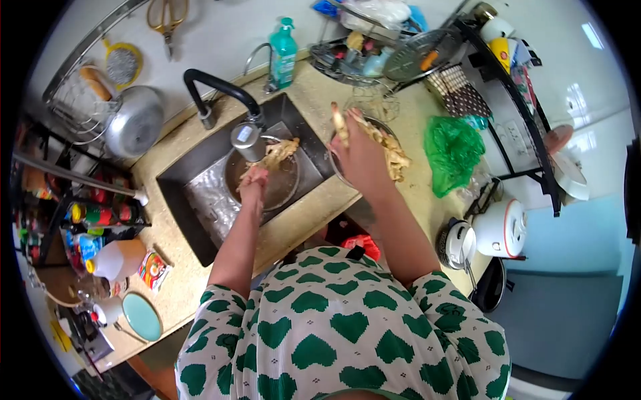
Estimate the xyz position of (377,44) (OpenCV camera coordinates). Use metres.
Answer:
(0.180, -0.519, 0.580)

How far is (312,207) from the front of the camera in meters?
0.63

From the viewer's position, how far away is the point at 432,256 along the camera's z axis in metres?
0.34

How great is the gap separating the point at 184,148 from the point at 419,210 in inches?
34.49

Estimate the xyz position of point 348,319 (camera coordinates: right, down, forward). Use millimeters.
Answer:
(27, 160, 220)

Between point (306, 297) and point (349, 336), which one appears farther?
point (306, 297)

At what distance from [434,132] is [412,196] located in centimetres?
31.7

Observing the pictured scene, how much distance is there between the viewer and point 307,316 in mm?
223

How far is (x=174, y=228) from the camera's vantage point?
508 millimetres

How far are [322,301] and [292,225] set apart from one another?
14.21 inches

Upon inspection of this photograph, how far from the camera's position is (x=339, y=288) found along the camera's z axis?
0.28 m

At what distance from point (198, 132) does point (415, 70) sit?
2.615 ft

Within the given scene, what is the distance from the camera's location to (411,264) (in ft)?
1.15

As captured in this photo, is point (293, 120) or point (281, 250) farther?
point (293, 120)

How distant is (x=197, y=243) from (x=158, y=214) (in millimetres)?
838

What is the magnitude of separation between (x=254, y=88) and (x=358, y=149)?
55.0 cm

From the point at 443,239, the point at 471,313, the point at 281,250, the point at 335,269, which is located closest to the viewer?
the point at 471,313

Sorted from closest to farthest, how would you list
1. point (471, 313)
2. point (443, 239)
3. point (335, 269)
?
1. point (471, 313)
2. point (335, 269)
3. point (443, 239)

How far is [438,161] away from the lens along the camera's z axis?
79.5cm

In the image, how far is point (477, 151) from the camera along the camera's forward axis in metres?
0.71

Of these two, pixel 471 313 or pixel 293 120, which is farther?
pixel 293 120

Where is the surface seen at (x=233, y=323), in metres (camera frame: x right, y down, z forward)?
(-0.135, 0.193, 0.232)

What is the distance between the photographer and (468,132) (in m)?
0.67
